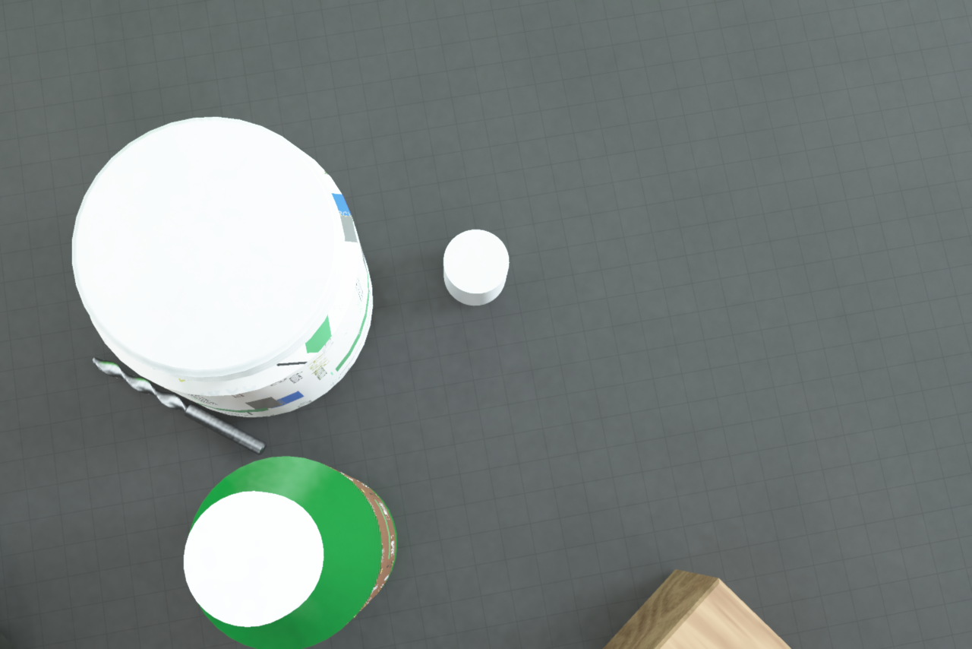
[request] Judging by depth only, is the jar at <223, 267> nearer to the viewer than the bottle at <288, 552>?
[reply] no
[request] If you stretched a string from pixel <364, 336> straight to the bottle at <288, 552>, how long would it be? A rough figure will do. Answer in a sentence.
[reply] Measured point to point, pixel <364, 336> and the bottle at <288, 552> are 171 millimetres apart.
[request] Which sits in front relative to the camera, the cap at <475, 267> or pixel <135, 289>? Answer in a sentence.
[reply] Of the cap at <475, 267> and pixel <135, 289>, the one in front from the camera's view is pixel <135, 289>.
